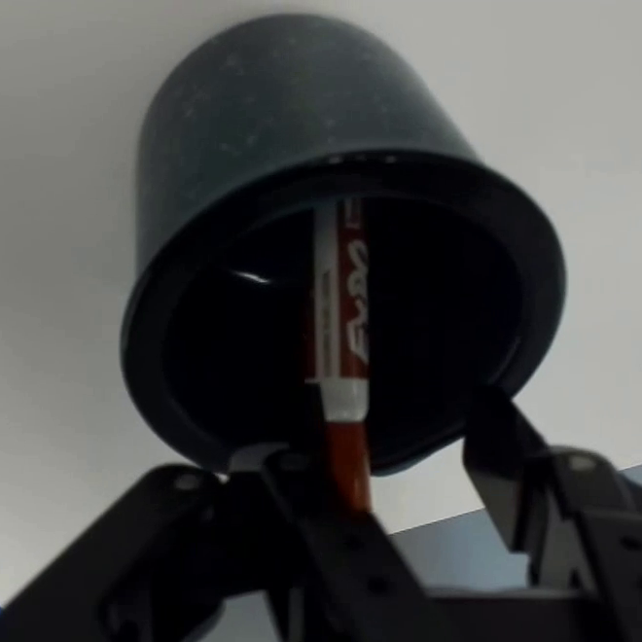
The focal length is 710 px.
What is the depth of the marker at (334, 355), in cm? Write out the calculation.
Actual size ~ 1.4 cm
Opposite edges: (311, 356), (367, 355)
Apparent size = sqrt((367 - 311)**2 + (356 - 355)**2) = 56 px
Depth = focal length * actual size / apparent size = 710 * 1.4 / 56 = 17.7 cm
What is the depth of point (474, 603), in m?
0.094
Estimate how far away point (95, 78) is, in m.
0.199
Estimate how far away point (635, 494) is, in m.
0.124
